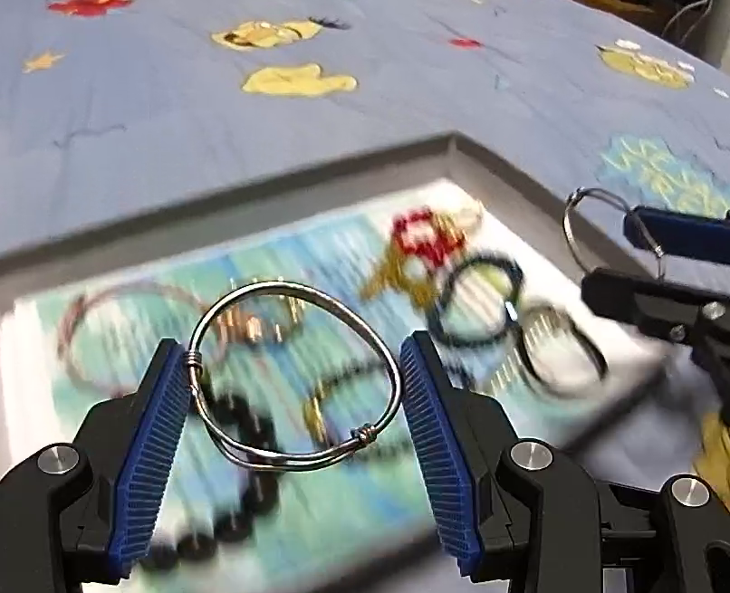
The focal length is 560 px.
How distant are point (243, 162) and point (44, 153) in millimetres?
148

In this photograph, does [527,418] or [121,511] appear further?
[527,418]

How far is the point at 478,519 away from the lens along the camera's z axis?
77 millimetres

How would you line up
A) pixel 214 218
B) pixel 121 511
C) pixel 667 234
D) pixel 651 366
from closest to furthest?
pixel 121 511 < pixel 667 234 < pixel 651 366 < pixel 214 218

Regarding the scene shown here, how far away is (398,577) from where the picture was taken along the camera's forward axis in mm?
179

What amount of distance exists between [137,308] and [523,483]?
223mm

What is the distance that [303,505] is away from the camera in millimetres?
196

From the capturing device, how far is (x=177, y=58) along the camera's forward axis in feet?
1.55

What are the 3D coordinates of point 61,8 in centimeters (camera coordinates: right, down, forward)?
(-39.6, -37.2, 58.2)

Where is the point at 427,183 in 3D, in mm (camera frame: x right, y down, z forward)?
(40, -71, 346)

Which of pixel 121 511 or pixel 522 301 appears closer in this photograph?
pixel 121 511

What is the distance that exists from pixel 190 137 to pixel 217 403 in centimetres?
22.8

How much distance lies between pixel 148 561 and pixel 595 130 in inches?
17.73

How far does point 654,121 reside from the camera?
1.551ft

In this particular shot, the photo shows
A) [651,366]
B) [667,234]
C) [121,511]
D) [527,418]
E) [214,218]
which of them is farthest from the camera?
[214,218]

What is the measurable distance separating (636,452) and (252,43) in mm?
501

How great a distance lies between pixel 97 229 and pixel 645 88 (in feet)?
1.88

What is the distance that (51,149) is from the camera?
346 mm

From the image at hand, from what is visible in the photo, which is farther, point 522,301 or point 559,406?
point 522,301

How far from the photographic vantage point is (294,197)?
30.2 cm

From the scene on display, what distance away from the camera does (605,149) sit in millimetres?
417

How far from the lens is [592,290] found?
0.591 ft

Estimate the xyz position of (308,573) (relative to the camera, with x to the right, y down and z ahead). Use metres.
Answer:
(-0.017, 0.096, 0.175)
